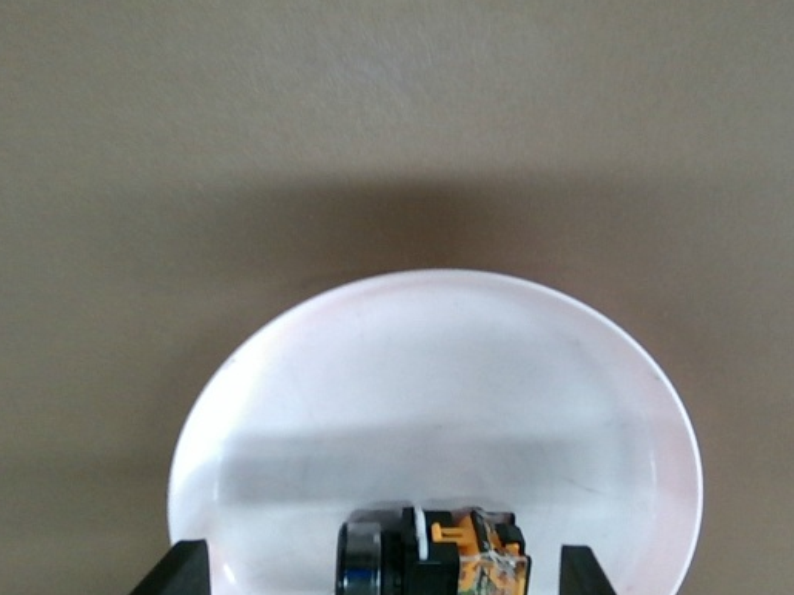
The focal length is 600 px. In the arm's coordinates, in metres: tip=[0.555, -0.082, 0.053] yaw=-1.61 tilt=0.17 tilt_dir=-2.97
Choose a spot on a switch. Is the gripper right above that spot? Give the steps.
Switch: pixel (434, 568)
Where the gripper would land: (392, 461)
Gap right in the image ≈ 0.013 m
Gap up in the image ≈ -0.026 m
Image right, in the arm's axes = (cos(yaw), sin(yaw)) = (cos(-1.61), sin(-1.61)) = (-0.039, -0.999)
Image up, in the arm's axes = (-sin(yaw), cos(yaw)) = (0.999, -0.039)
Move = gap right × image right + gap up × image up = 0.013 × (-0.039, -0.999) + (-0.026) × (0.999, -0.039) = (-0.026, -0.012) m
Target = tip + move = (0.555, -0.082) + (-0.026, -0.012) = (0.529, -0.094) m
Length of the move = √((-0.026)² + (-0.012)²) = 0.029 m
Lined up (within 0.02 m)? 0.029 ≥ 0.02, so no
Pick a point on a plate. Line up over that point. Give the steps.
Plate: pixel (427, 376)
Where the gripper would land: (392, 461)
Gap right in the image ≈ 0.013 m
Gap up in the image ≈ 0.033 m
Image right, in the arm's axes = (cos(yaw), sin(yaw)) = (cos(-1.61), sin(-1.61)) = (-0.039, -0.999)
Image up, in the arm's axes = (-sin(yaw), cos(yaw)) = (0.999, -0.039)
Move = gap right × image right + gap up × image up = 0.013 × (-0.039, -0.999) + 0.033 × (0.999, -0.039) = (0.032, -0.014) m
Target = tip + move = (0.555, -0.082) + (0.032, -0.014) = (0.587, -0.096) m
Length of the move = √(0.032² + (-0.014)²) = 0.035 m
Lined up before moving (within 0.02 m)? 0.035 ≥ 0.02, so no
